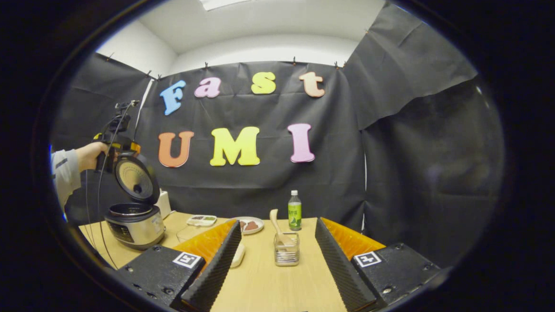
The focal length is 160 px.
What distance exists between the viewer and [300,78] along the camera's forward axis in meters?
1.045

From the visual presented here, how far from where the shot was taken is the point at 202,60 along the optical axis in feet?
3.337

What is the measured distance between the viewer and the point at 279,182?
96.0cm

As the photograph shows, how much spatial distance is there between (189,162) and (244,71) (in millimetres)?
890

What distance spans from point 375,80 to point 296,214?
0.964m

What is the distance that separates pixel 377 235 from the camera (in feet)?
2.261

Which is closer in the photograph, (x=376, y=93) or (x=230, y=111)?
(x=376, y=93)

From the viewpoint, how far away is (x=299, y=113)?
3.350 ft

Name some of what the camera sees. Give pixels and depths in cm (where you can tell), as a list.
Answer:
- small divided tray [201, 220]: 67.0 cm
- clear chopstick holder [286, 250]
- wooden spoon [276, 224]: 43.2 cm
- wooden table [266, 287]
- white dish [238, 254]
- green bottle [294, 211]: 62.7 cm

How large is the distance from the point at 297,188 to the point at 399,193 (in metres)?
0.635

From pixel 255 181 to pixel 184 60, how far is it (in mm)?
1508

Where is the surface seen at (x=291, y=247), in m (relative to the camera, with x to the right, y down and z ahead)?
(0.040, 0.280, 0.340)

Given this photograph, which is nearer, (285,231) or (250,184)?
(285,231)

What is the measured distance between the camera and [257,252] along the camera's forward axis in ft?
1.372

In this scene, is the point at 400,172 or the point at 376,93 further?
the point at 376,93

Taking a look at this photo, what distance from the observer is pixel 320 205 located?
3.021ft

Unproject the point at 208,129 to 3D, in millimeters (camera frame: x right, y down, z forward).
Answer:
(-488, -217, 984)

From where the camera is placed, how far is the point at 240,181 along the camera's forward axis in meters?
0.960
